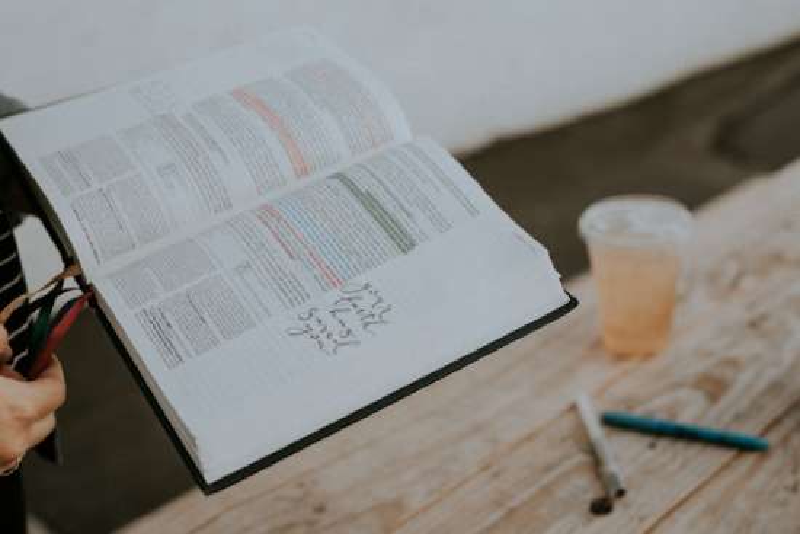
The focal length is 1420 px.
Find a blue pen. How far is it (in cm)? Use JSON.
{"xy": [684, 431], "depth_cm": 95.8}
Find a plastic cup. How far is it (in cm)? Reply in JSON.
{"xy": [636, 268], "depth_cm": 105.1}
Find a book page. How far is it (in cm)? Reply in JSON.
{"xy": [328, 301], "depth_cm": 80.7}
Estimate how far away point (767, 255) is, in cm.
115.9
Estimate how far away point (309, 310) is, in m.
0.80
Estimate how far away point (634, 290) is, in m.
1.05
